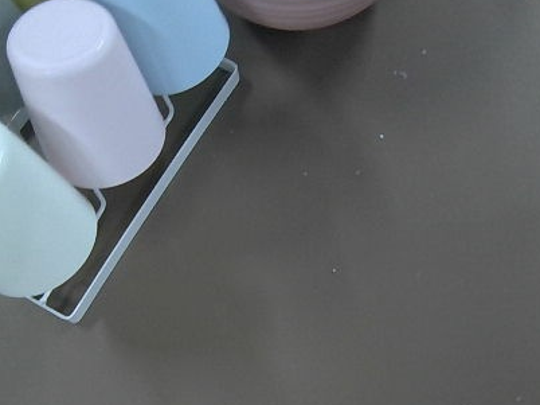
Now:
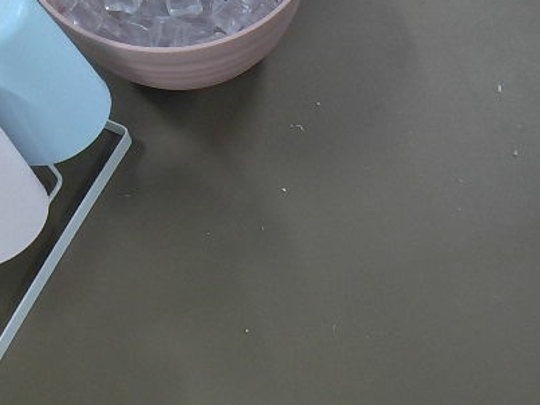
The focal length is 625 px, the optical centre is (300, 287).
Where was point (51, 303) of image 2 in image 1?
[156, 227]
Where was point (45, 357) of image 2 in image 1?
[147, 276]
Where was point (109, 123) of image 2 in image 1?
[223, 59]
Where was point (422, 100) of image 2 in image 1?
[530, 55]
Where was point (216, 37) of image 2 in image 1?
out of view
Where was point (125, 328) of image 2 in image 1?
[221, 257]
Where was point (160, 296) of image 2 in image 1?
[256, 230]
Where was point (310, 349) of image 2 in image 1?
[394, 292]
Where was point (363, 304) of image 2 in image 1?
[450, 255]
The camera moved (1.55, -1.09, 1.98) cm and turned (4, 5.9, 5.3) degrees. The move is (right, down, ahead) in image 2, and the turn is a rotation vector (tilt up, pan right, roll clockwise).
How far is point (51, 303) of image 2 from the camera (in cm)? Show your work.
Same point in image 1: (156, 227)
Lens distortion: small
Corrected for the turn = (156, 227) rotated by (-4, -5.9, -5.3) degrees = (84, 287)
Parallax in x = 84 - 51 = 33 px
Pixels from centre = 84 - 300 = -216 px
Depth = (focal length * move right - pixels from centre * move ahead) / parallax = (625 * 1.55 - (-216) * 1.98) / 33 = (968.75 - (-427.68)) / 33 = 1396.43 / 33 = 42.3 cm
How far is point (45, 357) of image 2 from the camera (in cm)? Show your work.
Same point in image 1: (147, 276)
Lens distortion: small
Corrected for the turn = (147, 276) rotated by (-4, -5.9, -5.3) degrees = (78, 338)
Parallax in x = 78 - 45 = 33 px
Pixels from centre = 78 - 300 = -222 px
Depth = (focal length * move right - pixels from centre * move ahead) / parallax = (625 * 1.55 - (-222) * 1.98) / 33 = (968.75 - (-439.56)) / 33 = 1408.31 / 33 = 42.7 cm
